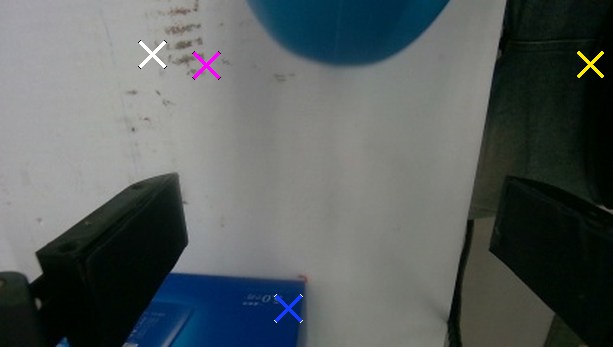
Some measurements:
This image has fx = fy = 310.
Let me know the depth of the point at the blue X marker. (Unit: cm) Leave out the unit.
27.3
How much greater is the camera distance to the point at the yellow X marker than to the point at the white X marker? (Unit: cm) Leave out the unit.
7.7
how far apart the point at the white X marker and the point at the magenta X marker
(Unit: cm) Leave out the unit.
4.4
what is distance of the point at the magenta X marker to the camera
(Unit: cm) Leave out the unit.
25.0
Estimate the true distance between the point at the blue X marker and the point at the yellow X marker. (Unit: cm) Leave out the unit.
39.5
